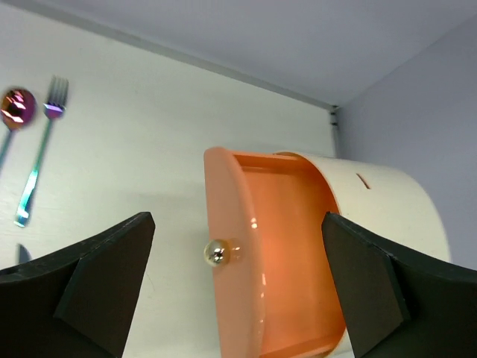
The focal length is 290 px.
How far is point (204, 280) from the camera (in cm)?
43.2
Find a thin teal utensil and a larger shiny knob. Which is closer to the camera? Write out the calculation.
Thin teal utensil: at (55, 104), depth: about 40.9 cm
Larger shiny knob: at (218, 250), depth: about 23.0 cm
Comparison: 23.0 < 40.9
Closer: larger shiny knob
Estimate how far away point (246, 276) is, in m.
0.21
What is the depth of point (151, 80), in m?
0.50
